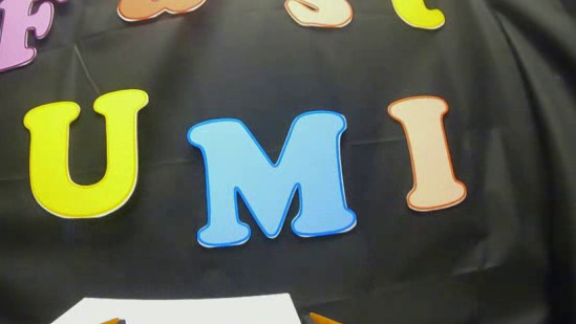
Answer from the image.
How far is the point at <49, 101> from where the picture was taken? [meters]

Close to 0.614 m.

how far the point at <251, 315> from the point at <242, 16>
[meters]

Around 0.729 m, point to point.

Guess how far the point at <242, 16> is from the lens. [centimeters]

Somewhere near 74.1 cm.

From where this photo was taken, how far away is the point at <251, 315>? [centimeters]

About 48.9 cm.

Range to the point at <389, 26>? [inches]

Looks like 32.1 in.

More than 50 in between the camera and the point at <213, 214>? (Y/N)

N.

